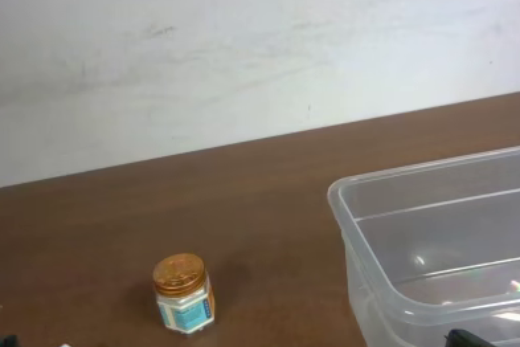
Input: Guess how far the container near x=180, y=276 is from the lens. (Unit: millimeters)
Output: around 313 millimeters
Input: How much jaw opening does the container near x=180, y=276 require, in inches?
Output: around 1.6 inches
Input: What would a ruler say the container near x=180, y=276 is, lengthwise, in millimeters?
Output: around 59 millimeters
